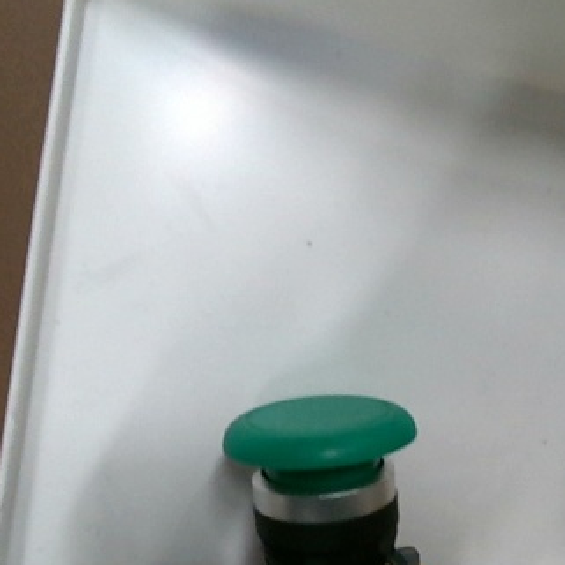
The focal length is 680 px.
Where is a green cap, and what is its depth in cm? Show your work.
Position in the image: (317, 444)
Endpoints: (224, 450), (412, 439)
Size in pixels = √((412 − 224)² + (450 − 439)²) = 188 px
Physical size ≈ 3.5 cm
Distance from the camera = focal length × physical size ÷ size in pixels = 680 × 3.5 ÷ 188 = 12.7 cm
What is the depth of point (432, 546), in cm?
16.2
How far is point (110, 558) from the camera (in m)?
0.147
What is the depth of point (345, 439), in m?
0.121
